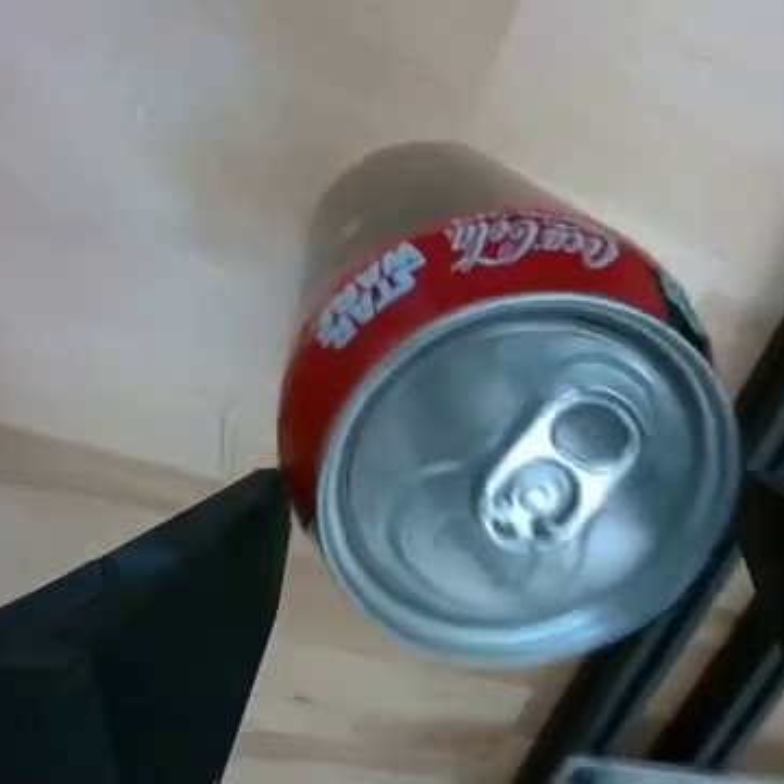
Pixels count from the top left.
Prompt: Which way and how far, on each of its three axes, should the hand travel to reach the red cola can near (x=508, y=443)? Use a full sentence.
Response: Relative to the jaws and in their own frame, the red cola can near (x=508, y=443) is 5 mm to the left, 17 mm up and 13 mm back.

